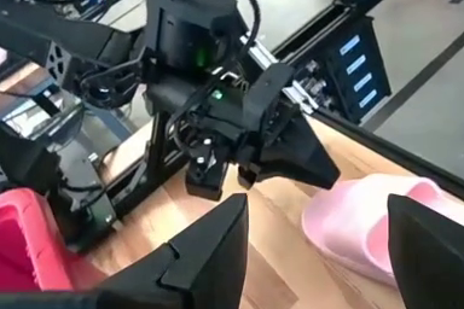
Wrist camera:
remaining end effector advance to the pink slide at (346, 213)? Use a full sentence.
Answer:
The forward distance from the fingertips along the gripper's axis to the pink slide at (346, 213) is 230 millimeters.
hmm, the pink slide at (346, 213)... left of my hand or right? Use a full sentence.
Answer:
In the photo, the pink slide at (346, 213) is found to the right of the gripper.
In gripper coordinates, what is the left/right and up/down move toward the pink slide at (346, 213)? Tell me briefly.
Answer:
Move the gripper 44 millimeters right and 130 millimeters down.
